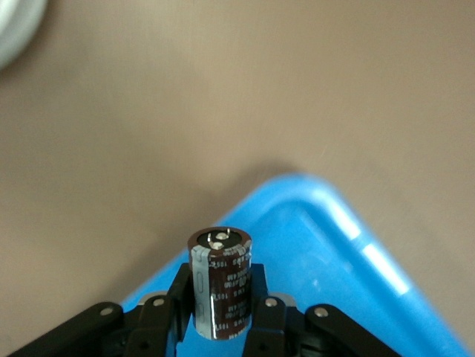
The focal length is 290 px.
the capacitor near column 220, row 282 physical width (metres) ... 0.026
